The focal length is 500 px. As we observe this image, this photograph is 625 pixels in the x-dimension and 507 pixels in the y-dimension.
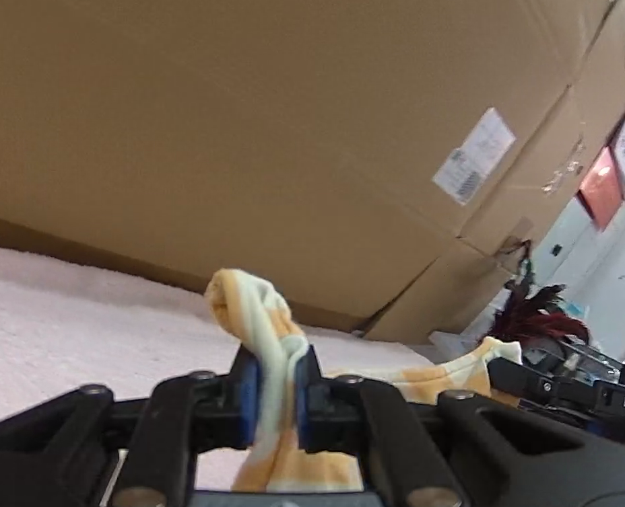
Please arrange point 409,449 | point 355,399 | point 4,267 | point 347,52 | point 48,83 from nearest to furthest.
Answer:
point 409,449
point 355,399
point 48,83
point 4,267
point 347,52

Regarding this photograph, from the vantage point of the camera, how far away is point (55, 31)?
0.21m

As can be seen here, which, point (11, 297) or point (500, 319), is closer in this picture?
point (11, 297)

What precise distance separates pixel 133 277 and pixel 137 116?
0.13 metres

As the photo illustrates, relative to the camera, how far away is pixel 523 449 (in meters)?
0.08

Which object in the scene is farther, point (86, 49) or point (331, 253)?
point (331, 253)

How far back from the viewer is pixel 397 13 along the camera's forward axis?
1.026 ft

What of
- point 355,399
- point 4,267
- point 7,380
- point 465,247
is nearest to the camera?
point 355,399

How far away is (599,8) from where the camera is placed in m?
0.45

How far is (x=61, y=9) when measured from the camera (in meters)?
0.21

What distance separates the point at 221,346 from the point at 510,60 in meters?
0.35

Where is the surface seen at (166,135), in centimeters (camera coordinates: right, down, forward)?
(-8.8, -7.1, 28.9)

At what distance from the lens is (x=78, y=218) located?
0.30 m

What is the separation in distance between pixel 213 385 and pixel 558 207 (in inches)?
29.59

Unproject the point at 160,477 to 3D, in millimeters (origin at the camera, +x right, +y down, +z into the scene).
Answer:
(-21, 32, 63)

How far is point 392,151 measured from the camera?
40.0 centimetres

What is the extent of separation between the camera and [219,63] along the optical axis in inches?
10.82

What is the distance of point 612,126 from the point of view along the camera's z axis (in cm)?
68.8

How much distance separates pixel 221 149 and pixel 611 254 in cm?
116.2

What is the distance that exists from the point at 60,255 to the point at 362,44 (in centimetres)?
24.9

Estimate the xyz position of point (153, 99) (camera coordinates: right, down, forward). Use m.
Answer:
(-0.091, -0.088, 0.269)

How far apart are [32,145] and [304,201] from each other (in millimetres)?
207

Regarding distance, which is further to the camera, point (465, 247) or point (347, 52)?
point (465, 247)
